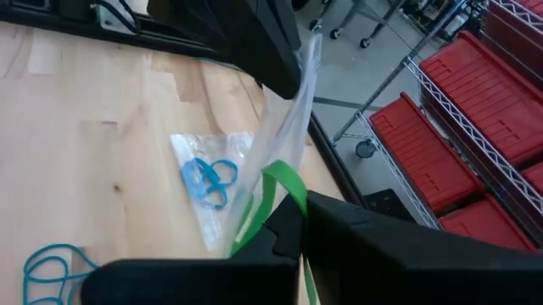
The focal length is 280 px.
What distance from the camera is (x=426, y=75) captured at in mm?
1131

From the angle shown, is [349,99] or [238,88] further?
[349,99]

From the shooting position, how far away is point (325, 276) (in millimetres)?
76

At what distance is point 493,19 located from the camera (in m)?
0.99

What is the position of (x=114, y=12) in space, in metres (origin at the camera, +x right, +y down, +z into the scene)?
(-0.241, -0.216, 0.412)

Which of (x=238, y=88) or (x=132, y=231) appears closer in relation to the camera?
(x=132, y=231)

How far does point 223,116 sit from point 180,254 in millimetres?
227

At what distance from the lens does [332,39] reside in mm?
3141

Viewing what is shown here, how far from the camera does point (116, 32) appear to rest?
0.42m

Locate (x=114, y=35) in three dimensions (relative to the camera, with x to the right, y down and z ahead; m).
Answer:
(-0.244, -0.184, 0.419)

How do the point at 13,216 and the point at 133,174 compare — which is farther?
the point at 133,174

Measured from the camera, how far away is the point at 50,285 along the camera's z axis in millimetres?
217

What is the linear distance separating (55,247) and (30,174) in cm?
8.0

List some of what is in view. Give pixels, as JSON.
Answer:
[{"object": "green band", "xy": [267, 199]}]

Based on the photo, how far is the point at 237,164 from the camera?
0.39 m

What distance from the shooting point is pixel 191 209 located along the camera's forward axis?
312 mm

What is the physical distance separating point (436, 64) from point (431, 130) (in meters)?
0.28

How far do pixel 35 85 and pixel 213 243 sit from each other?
27.9cm
